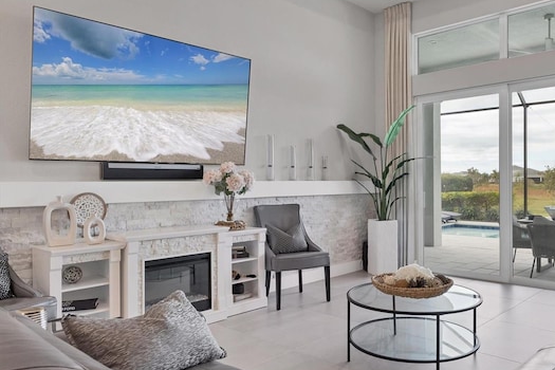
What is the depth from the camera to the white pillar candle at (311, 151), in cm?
566.6
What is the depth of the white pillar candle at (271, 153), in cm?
513.7
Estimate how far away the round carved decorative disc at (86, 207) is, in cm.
361.2
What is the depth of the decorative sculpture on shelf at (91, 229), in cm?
349.2
